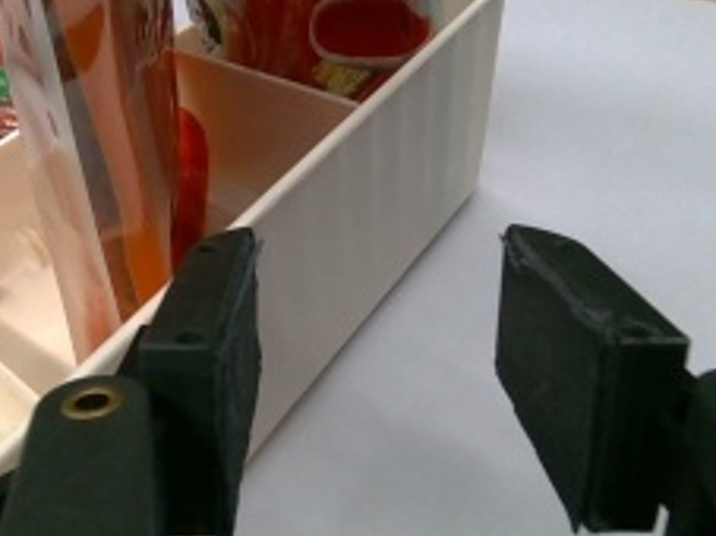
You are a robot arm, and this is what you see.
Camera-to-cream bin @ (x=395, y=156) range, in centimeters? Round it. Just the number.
19

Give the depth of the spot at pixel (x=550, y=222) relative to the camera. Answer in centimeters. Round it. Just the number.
26

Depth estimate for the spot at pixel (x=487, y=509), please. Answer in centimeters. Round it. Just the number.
19

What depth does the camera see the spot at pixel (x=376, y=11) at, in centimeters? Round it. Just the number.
20

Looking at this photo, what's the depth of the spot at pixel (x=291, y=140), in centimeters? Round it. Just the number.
24

